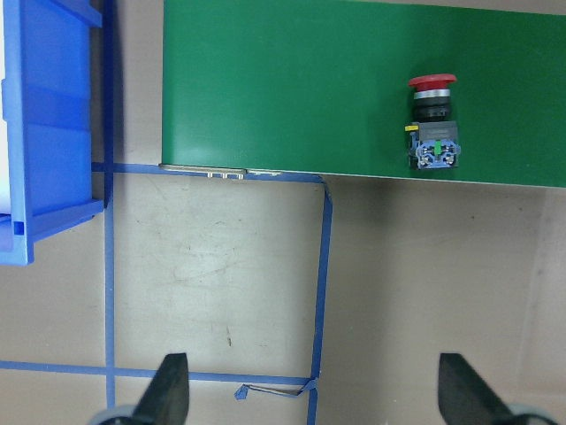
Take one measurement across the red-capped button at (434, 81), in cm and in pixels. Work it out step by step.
Actual size ~ 3.9 cm
Endpoints: (409, 85), (456, 79)
Size in pixels = sqrt((456 - 409)**2 + (85 - 79)**2) = 47 px
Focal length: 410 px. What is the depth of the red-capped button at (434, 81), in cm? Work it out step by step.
Distance = focal length * actual size / size in pixels = 410 * 3.9 / 47 = 34.0 cm
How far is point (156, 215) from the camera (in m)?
0.454
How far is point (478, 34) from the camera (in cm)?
36.1
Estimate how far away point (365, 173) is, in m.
0.377
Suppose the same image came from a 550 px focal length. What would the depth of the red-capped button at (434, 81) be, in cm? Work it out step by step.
Distance = focal length * actual size / size in pixels = 550 * 3.9 / 47 = 45.6 cm
